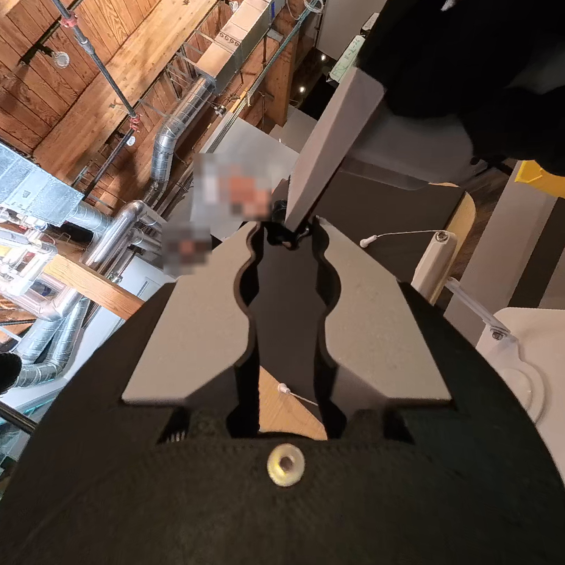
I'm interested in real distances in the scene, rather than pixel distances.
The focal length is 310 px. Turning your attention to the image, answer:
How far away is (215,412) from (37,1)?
332.1cm

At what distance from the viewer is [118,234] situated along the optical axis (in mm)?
2887

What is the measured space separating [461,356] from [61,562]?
0.078 m

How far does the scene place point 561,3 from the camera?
0.245 ft

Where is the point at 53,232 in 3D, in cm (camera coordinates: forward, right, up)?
(306.9, -229.1, 52.2)

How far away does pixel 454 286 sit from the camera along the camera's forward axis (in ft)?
1.084

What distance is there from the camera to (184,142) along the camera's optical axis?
13.270ft

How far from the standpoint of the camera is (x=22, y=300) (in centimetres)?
275.2

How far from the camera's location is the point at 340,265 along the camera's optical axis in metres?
0.101

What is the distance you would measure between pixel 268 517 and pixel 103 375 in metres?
0.046

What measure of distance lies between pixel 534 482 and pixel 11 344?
4491 mm

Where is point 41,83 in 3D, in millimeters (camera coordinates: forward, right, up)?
(2408, -1989, 1657)

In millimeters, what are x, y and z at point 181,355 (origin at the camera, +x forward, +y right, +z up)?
(74, -23, -16)

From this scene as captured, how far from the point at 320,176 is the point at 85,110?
3.593 m

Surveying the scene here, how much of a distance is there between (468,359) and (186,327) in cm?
6.9

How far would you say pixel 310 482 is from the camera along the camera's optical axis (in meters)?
0.051

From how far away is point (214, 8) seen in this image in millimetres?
3558

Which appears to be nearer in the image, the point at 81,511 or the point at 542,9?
the point at 81,511

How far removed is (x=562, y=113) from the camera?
0.329 ft
